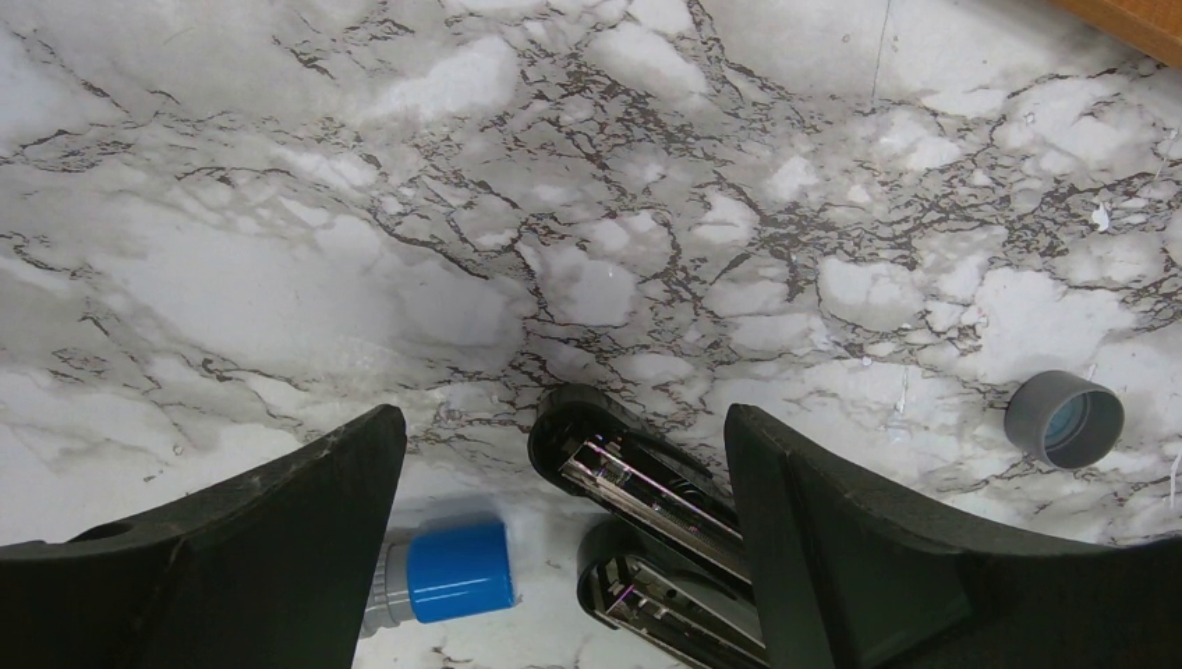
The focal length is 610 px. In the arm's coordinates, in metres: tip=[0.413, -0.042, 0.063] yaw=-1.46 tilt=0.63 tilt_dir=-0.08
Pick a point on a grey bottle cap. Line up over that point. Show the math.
Grey bottle cap: pixel (1065, 414)
Going straight down, the gripper lands at: (553, 363)
Offset right in the image ~ 0.188 m
Offset up in the image ~ -0.027 m
Image right, in the arm's axes = (cos(yaw), sin(yaw)) = (cos(-1.46), sin(-1.46)) = (0.111, -0.994)
Image up, in the arm's axes = (-sin(yaw), cos(yaw)) = (0.994, 0.111)
Move = offset right * image right + offset up * image up = 0.188 * (0.111, -0.994) + (-0.027) * (0.994, 0.111) = (-0.006, -0.190) m
Target = tip + move = (0.413, -0.042) + (-0.006, -0.190) = (0.407, -0.232) m
Distance to move = sqrt((-0.006)**2 + (-0.190)**2) = 0.190 m
Already lined up (within 0.02 m)? 0.190 >= 0.02, so no
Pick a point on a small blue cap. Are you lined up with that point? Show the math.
Small blue cap: pixel (457, 558)
Going straight down, the gripper lands at: (553, 363)
Offset right in the image ~ -0.033 m
Offset up in the image ~ -0.058 m
Image right, in the arm's axes = (cos(yaw), sin(yaw)) = (cos(-1.46), sin(-1.46)) = (0.111, -0.994)
Image up, in the arm's axes = (-sin(yaw), cos(yaw)) = (0.994, 0.111)
Move = offset right * image right + offset up * image up = -0.033 * (0.111, -0.994) + (-0.058) * (0.994, 0.111) = (-0.061, 0.026) m
Target = tip + move = (0.413, -0.042) + (-0.061, 0.026) = (0.352, -0.016) m
Distance to move = sqrt((-0.061)**2 + 0.026**2) = 0.066 m
Lined up (within 0.02 m)? 0.066 >= 0.02, so no
